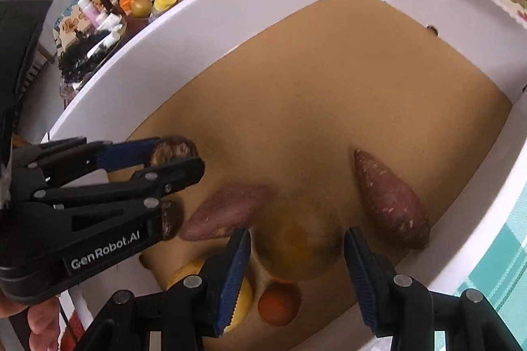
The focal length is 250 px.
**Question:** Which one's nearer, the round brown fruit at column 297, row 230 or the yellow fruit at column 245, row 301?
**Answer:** Of the round brown fruit at column 297, row 230 and the yellow fruit at column 245, row 301, the camera is closer to the round brown fruit.

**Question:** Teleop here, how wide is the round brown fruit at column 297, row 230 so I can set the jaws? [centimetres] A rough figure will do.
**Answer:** The physical width of the round brown fruit at column 297, row 230 comes out to 4 cm.

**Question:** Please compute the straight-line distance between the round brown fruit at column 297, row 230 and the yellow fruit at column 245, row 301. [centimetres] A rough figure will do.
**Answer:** The 3D distance between the round brown fruit at column 297, row 230 and the yellow fruit at column 245, row 301 comes to 10 cm.

